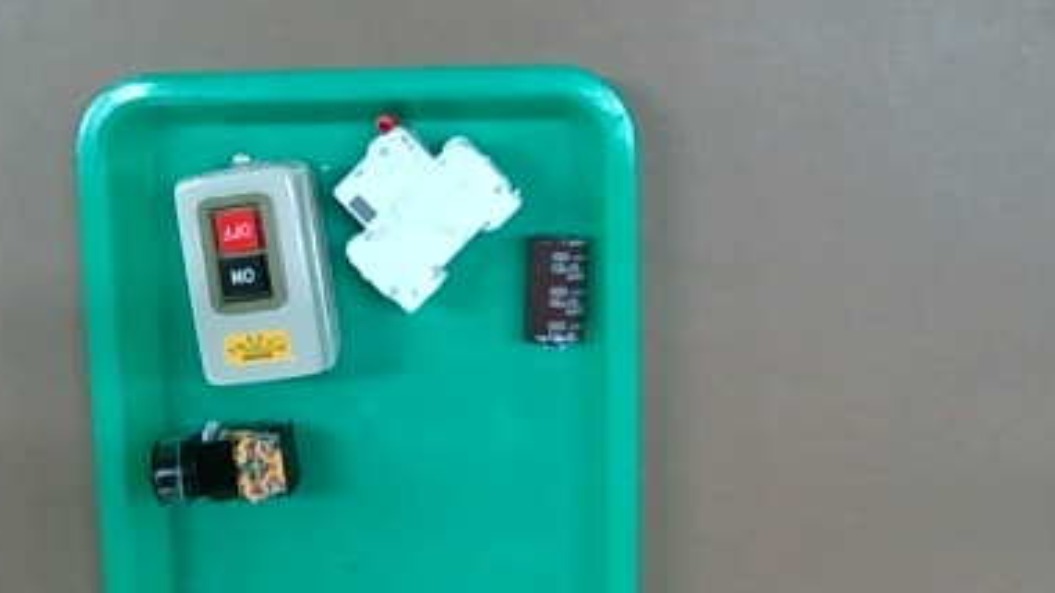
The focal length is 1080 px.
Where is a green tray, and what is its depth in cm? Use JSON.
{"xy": [131, 430], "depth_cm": 52.5}
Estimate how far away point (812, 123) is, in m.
0.514
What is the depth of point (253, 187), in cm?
48.3
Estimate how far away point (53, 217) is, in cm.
53.8
